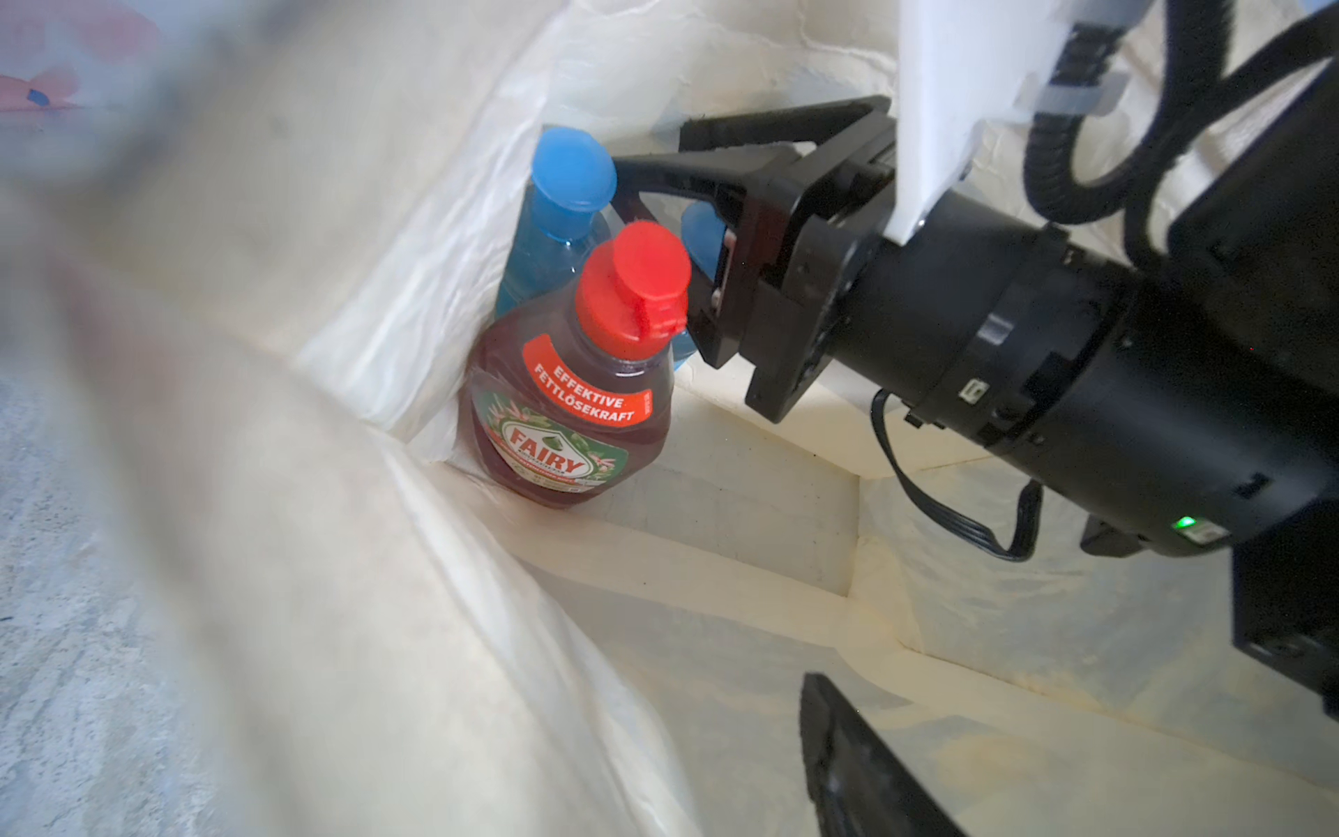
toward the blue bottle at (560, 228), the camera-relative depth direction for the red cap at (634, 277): farther
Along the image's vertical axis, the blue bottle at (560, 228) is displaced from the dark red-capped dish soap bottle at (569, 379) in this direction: up.
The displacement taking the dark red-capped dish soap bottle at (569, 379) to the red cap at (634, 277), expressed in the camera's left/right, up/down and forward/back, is 0.022 metres right, 0.020 metres up and 0.033 metres back.
